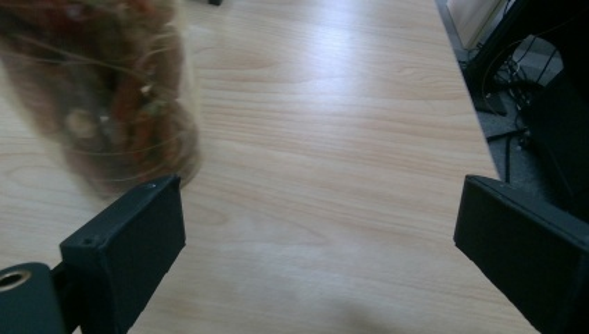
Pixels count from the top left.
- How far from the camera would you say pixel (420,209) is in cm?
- Approx. 15.8 centimetres
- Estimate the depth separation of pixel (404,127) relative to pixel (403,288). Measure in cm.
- Approx. 6.4 centimetres
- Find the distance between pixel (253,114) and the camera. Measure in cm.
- Approx. 18.3 centimetres
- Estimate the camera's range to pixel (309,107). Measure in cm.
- Approx. 19.4 centimetres
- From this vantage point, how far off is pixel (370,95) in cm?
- Approx. 21.0 centimetres
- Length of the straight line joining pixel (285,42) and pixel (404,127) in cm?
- Approx. 11.4 centimetres
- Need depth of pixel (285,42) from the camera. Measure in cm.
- Approx. 23.7 centimetres
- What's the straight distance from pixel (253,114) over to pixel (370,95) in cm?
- Approx. 8.4 centimetres
